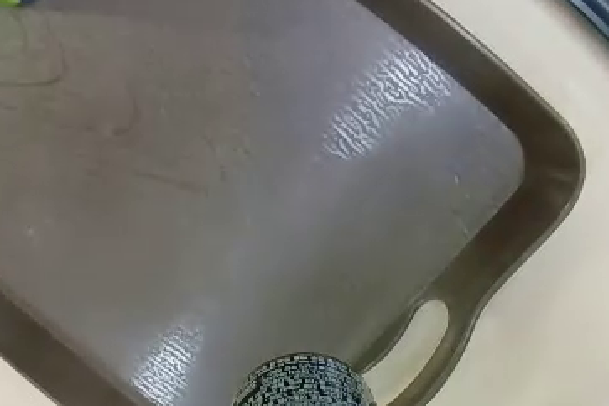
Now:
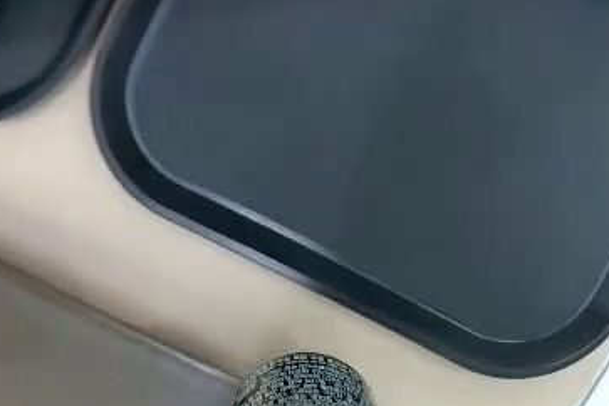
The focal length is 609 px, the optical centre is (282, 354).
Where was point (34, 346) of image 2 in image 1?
[290, 21]
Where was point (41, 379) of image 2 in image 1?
[284, 59]
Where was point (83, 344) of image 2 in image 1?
[349, 31]
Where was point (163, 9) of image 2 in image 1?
out of view
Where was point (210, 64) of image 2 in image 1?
out of view
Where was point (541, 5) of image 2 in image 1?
out of view
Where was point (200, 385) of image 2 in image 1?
[464, 102]
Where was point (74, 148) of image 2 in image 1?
out of view
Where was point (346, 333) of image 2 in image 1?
out of view
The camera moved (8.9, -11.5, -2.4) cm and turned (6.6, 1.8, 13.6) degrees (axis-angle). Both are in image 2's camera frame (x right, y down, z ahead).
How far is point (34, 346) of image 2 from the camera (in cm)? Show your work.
Same point in image 1: (290, 21)
Lens distortion: too large to triangulate
Estimated depth ≈ 29.2 cm
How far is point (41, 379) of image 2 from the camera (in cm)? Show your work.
Same point in image 1: (284, 59)
Lens distortion: too large to triangulate
Estimated depth ≈ 29.8 cm
